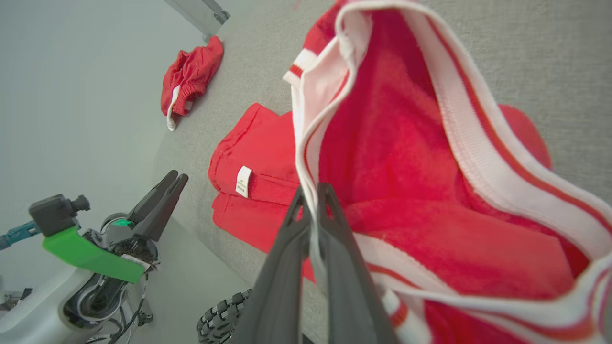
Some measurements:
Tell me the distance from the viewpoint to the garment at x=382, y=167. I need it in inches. 5.4
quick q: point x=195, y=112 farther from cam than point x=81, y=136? no
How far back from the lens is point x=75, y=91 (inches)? 30.1
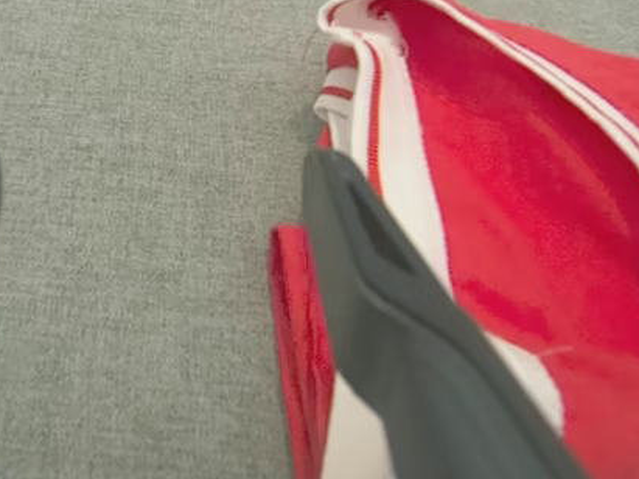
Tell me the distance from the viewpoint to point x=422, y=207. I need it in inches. 7.0
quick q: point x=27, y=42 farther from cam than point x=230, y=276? yes
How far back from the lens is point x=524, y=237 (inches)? 7.3
